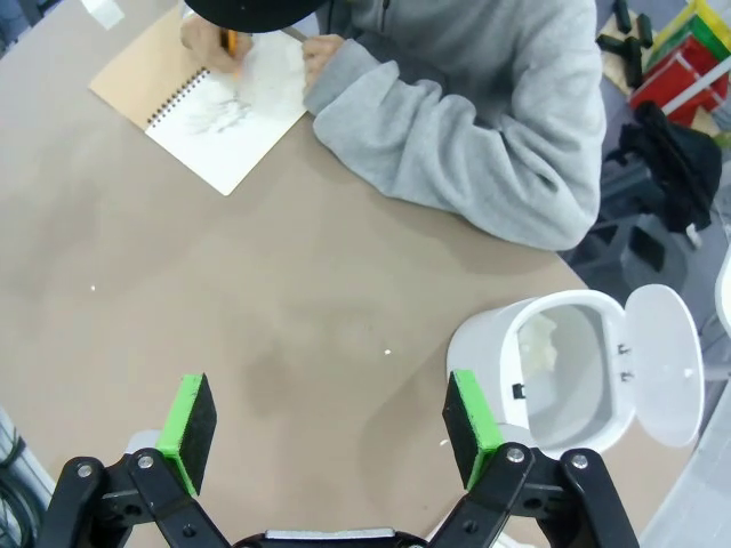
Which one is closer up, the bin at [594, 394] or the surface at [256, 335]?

bin at [594, 394]

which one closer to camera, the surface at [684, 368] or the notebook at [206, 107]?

surface at [684, 368]

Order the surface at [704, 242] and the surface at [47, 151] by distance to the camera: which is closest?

surface at [47, 151]

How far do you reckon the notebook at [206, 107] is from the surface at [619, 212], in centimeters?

133.3

